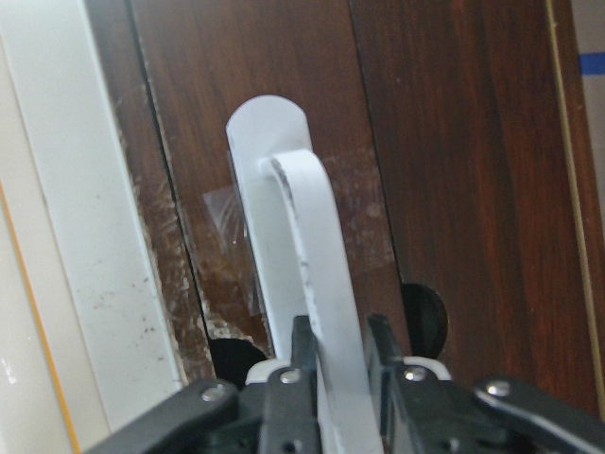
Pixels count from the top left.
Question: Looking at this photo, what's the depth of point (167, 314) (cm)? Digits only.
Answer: 15.6

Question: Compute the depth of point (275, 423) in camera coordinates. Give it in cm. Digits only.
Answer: 8.4

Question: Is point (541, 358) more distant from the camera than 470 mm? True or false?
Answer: false

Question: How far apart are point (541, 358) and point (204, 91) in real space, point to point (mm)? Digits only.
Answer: 193

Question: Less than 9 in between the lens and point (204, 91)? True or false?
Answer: true

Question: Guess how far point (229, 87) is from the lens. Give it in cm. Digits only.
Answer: 16.0

